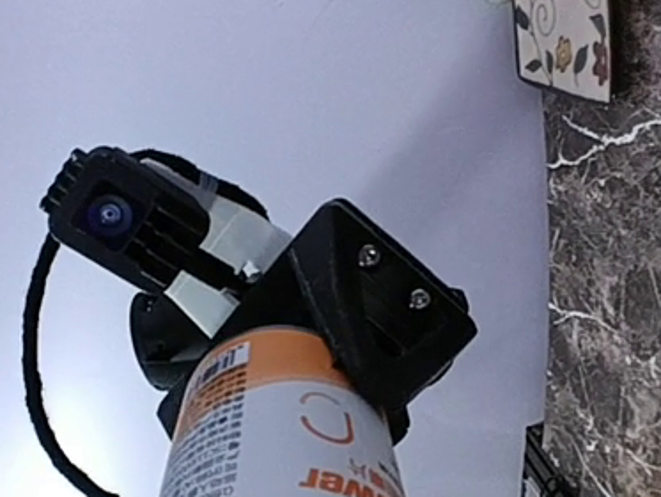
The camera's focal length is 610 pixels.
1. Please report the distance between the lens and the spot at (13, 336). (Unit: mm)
700
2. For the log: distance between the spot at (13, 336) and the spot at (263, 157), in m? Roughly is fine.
0.39
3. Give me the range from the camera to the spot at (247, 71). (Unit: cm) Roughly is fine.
67
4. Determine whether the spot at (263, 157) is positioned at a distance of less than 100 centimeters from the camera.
yes
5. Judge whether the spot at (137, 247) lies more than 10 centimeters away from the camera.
yes
